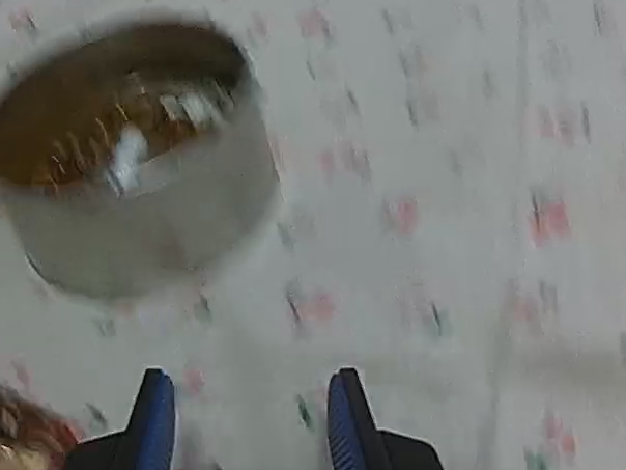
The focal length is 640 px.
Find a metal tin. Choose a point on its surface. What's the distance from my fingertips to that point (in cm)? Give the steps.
Where the fingertips would meet: pixel (257, 411), depth ~ 12.9 cm
Metal tin: pixel (124, 155), depth ~ 24.2 cm
Ahead = object depth - fingertip depth = 24.2 - 12.9 = 11.3 cm
Right of the fingertips ~ -5.0 cm
Down from the fingertips ~ -6.7 cm
Distance = sqrt(ahead**2 + right**2 + down**2) = sqrt(11.3**2 + (-5.0)**2 + (-6.7)**2) = 14.1 cm
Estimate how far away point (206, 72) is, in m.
0.228
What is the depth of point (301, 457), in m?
0.153
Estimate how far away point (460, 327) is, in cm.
16.0
